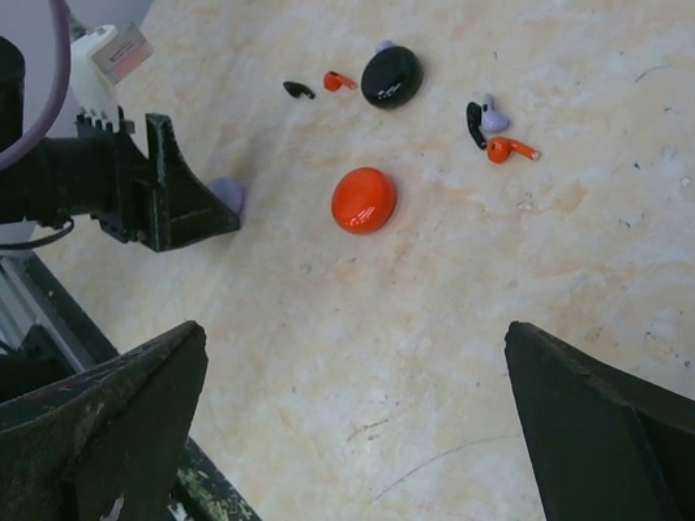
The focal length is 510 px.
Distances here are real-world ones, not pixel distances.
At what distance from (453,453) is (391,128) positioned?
0.772 ft

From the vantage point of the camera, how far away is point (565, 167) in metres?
0.296

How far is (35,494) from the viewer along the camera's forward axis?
0.074 metres

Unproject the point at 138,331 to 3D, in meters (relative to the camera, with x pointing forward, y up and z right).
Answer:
(0.505, -0.069, -0.203)

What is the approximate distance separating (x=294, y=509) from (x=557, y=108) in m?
0.308

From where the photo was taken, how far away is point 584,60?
0.309 meters

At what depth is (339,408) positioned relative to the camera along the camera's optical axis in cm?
33.9

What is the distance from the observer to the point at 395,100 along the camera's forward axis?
37.8cm

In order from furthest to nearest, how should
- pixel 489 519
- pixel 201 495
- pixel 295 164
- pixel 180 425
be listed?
pixel 295 164 → pixel 201 495 → pixel 489 519 → pixel 180 425

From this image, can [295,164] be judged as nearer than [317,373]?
No

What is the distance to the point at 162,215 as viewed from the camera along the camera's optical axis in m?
0.381

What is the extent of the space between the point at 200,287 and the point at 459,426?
0.276m

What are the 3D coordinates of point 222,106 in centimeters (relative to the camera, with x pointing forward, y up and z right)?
(53.9, 16.1, -13.0)

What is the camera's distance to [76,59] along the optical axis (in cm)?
35.3

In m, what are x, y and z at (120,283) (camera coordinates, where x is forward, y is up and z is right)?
(0.552, -0.024, -0.240)

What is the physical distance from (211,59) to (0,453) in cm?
58.4

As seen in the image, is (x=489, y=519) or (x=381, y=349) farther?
(x=381, y=349)

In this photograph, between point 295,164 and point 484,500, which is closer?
point 484,500

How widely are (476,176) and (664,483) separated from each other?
0.907 feet

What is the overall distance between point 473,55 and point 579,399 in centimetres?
31.9

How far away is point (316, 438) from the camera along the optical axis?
1.124 ft

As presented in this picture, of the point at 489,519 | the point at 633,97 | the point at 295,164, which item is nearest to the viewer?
the point at 489,519

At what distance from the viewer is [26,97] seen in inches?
28.24
